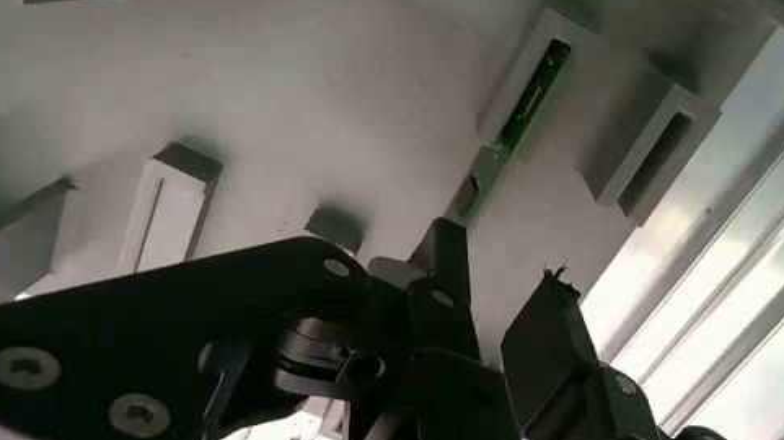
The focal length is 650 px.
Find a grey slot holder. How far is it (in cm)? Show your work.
Pixel: (646, 149)
Endpoints: (609, 204), (686, 89)
Apparent size = √((686 - 609)² + (204 - 89)²) = 138 px
Actual size ≈ 3.3 cm
Distance = focal length · actual size / apparent size = 650 · 3.3 / 138 = 15.5 cm
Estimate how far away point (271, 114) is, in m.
0.18
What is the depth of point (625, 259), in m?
0.21
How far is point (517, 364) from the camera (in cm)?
14.4
